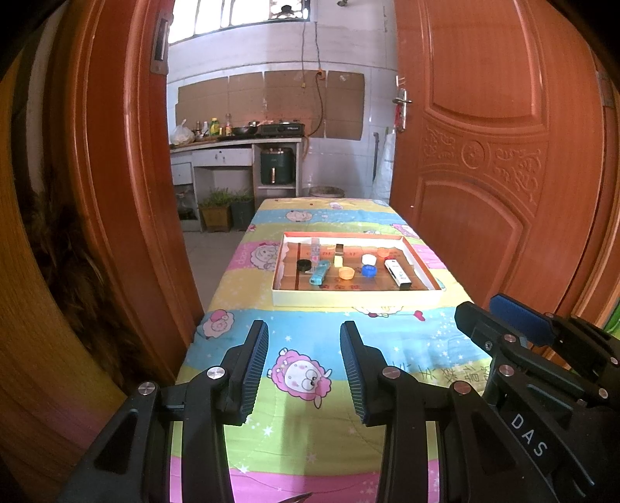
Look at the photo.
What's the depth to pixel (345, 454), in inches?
7 inches
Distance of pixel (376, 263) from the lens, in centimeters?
51 centimeters
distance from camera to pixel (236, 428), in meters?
0.21 meters
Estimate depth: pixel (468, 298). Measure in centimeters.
41 centimeters
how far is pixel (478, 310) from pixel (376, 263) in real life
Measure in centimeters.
40 centimeters
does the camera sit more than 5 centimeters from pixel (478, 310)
Yes
